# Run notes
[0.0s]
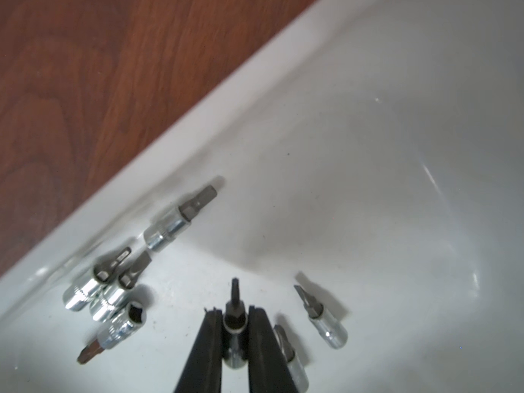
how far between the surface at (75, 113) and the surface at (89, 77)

1.5cm

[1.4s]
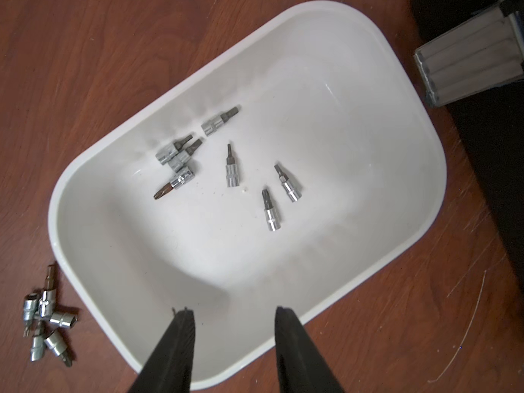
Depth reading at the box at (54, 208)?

14.9cm

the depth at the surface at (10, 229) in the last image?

19.8cm

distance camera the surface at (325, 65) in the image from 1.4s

21.7cm

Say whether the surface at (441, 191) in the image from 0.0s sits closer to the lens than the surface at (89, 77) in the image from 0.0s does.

No

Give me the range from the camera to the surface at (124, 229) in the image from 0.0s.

10.8cm

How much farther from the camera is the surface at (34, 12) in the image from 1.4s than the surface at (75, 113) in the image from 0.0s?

8.8cm

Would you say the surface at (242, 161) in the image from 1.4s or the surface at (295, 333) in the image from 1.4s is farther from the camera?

The surface at (242, 161) in the image from 1.4s

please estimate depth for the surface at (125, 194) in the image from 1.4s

20.8cm

